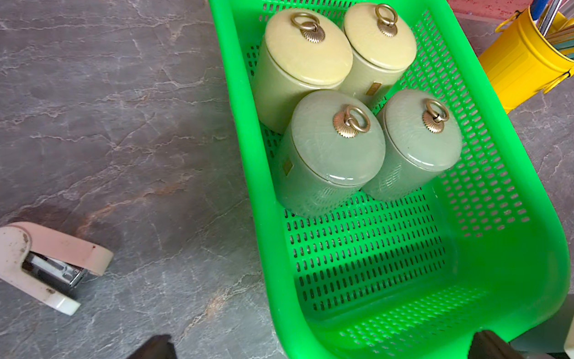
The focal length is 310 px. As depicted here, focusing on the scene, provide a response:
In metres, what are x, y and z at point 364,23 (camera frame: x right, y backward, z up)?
(0.076, -0.289, 0.142)

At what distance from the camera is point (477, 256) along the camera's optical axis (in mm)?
304

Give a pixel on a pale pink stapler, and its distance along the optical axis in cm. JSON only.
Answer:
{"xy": [44, 263], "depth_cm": 22.3}

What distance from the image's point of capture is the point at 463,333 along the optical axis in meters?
0.197

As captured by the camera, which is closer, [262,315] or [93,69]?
[262,315]

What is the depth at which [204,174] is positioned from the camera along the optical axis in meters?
0.295

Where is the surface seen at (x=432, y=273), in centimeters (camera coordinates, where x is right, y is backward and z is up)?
(15.4, -31.1, -9.2)

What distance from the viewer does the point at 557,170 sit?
16.98 inches

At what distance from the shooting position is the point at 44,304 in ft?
0.765

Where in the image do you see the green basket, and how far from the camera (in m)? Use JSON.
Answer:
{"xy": [360, 253], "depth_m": 0.300}

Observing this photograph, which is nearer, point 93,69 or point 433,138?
point 433,138

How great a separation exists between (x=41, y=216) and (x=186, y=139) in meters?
0.119

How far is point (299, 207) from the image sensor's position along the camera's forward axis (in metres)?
0.279

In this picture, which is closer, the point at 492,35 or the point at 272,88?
the point at 272,88

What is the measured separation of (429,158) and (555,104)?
0.449 metres

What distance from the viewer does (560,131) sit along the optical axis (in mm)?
471

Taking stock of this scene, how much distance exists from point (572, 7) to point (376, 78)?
0.634 m

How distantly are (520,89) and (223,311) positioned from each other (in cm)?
45.3

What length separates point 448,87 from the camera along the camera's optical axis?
0.331 m
